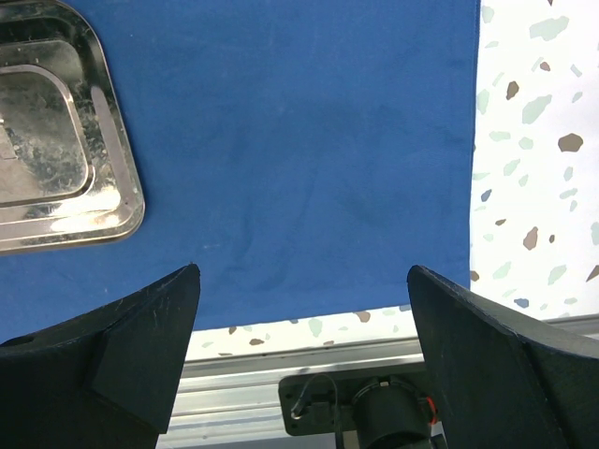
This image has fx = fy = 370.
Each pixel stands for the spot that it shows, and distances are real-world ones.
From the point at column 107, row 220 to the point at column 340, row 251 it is 18.5 centimeters.
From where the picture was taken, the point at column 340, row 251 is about 30.0 centimeters away.
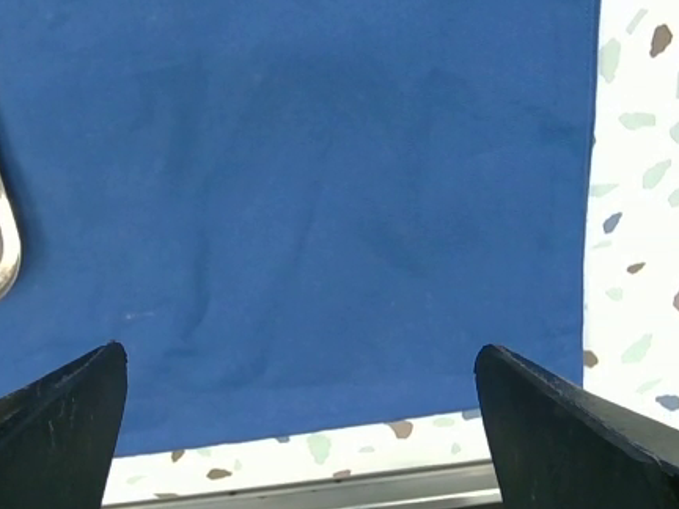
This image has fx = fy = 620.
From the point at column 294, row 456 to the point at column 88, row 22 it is 22.8 centimeters.
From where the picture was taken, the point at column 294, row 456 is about 32.5 centimeters away.
